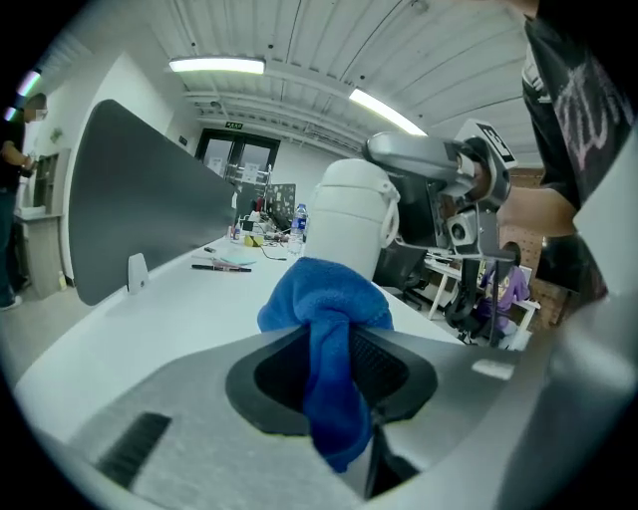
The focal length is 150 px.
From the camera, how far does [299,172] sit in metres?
3.215

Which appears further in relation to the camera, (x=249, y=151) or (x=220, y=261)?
(x=249, y=151)

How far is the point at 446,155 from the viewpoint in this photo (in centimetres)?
8.6

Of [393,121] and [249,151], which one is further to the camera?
[249,151]

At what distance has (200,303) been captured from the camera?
0.646 feet

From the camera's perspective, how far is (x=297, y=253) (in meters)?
0.675

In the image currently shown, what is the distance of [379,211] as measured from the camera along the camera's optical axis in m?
0.101

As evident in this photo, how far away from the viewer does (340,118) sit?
7.094 feet

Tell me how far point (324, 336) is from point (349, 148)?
390.6 centimetres

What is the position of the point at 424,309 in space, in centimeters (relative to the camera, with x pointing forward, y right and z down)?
(201.7, 157.3, 91.0)

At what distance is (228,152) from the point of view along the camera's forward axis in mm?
2741

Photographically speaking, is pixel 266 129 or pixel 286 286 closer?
pixel 286 286

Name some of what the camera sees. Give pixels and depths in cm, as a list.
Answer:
- cloth (330, 340): 8.7 cm
- container (350, 220): 10.2 cm

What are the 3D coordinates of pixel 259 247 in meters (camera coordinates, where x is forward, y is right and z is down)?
(0.658, -0.291, -0.017)

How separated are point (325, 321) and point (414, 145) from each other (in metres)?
0.140

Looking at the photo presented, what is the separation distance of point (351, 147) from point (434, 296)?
11.506 ft

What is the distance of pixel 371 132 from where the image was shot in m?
2.383

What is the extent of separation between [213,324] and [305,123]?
3.509 metres
